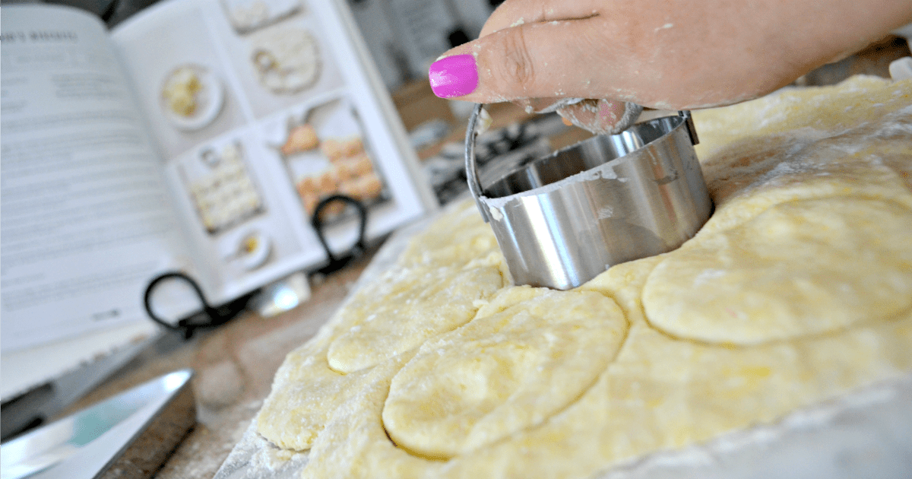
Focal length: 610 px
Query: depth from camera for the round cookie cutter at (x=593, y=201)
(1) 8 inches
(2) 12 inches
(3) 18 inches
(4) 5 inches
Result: (1) 8 inches
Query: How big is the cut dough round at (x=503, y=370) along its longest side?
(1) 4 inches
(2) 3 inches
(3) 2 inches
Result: (2) 3 inches
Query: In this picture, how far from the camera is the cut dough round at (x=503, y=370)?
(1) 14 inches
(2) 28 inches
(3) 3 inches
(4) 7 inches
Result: (4) 7 inches
